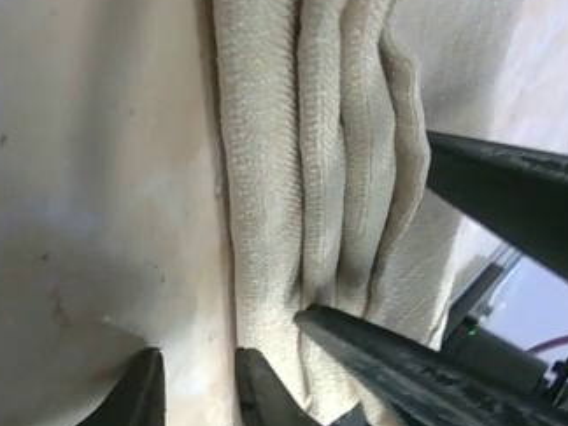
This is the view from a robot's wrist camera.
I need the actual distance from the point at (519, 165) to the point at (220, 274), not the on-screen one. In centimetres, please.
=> Approximately 6.4 cm
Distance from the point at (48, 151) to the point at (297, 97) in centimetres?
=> Approximately 5.2 cm
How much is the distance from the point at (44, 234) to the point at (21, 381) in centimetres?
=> Approximately 2.7 cm
